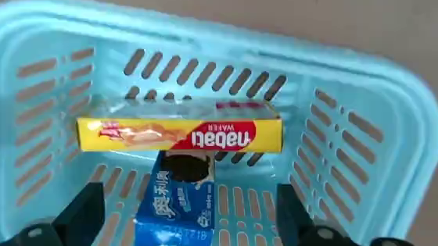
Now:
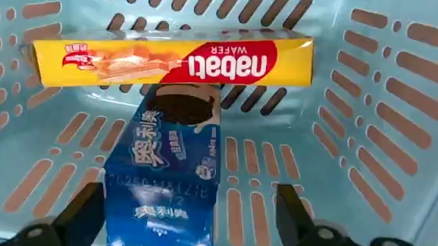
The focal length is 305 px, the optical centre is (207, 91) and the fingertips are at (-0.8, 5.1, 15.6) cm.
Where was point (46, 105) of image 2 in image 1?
[76, 160]
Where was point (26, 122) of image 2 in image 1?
[63, 175]
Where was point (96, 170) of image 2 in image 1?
[117, 214]
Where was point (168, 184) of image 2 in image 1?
[179, 230]
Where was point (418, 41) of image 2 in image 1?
[354, 125]
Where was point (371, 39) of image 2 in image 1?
[327, 115]
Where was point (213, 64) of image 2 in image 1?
[209, 137]
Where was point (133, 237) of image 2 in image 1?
out of view
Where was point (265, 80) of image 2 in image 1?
[247, 149]
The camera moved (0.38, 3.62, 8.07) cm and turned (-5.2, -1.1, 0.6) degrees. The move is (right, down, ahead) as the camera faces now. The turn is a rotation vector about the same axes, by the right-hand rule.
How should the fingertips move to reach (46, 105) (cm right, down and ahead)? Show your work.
Match in image 1: (76, 160)
Lens distortion: small
Without the rotation = (76, 160) rotated by (5.2, 1.1, -0.6) degrees = (86, 132)
Disparity in x = 86 - 46 = 40 px
Pixels from centre = 86 - 207 = -121 px
Depth = (focal length * move right - pixels from centre * move ahead) / disparity = (305 * 0.38 - (-121) * 8.07) / 40 = (115.9 - (-976.47)) / 40 = 1092.37 / 40 = 27.3 cm
Right of the camera ~ -14.6 cm
Down from the camera ~ 1.3 cm
From the fingertips = (right, down, depth) - fingertips = (-14.6, 1.3, 27.3) - (-0.8, 5.1, 15.6) = (-13.8, -3.8, 11.7) cm
Between the fingers? no
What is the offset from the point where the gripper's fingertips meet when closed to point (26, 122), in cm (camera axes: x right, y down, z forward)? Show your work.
Match in image 1: (63, 175)
Lens distortion: small
Without the rotation = (63, 175) rotated by (5.2, 1.1, -0.6) degrees = (74, 147)
Disparity in x = 74 - 26 = 48 px
Pixels from centre = 74 - 207 = -133 px
Depth = (focal length * move right - pixels from centre * move ahead) / disparity = (305 * 0.38 - (-133) * 8.07) / 48 = (115.9 - (-1073.31)) / 48 = 1189.21 / 48 = 24.8 cm
Right of the camera ~ -15.0 cm
Down from the camera ~ 2.6 cm
From the fingertips = (right, down, depth) - fingertips = (-15.0, 2.6, 24.8) - (-0.8, 5.1, 15.6) = (-14.2, -2.5, 9.2) cm
Between the fingers? no
